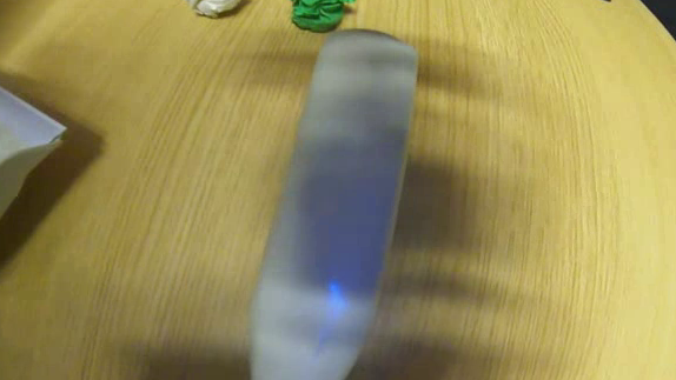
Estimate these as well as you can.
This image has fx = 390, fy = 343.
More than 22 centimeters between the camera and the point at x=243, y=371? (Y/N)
N.
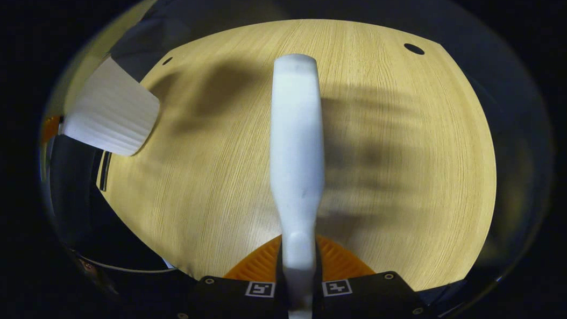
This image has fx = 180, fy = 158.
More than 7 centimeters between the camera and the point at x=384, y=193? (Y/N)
Y.
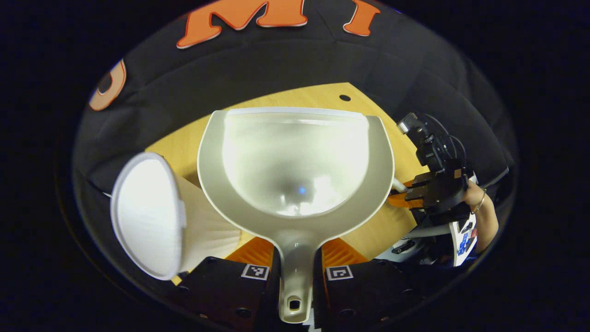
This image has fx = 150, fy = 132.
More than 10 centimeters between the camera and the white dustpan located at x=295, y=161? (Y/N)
Y.
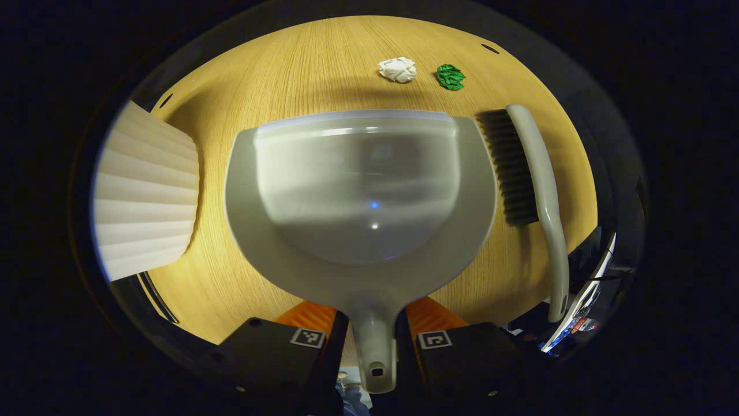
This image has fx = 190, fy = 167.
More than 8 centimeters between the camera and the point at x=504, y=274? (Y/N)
Y.
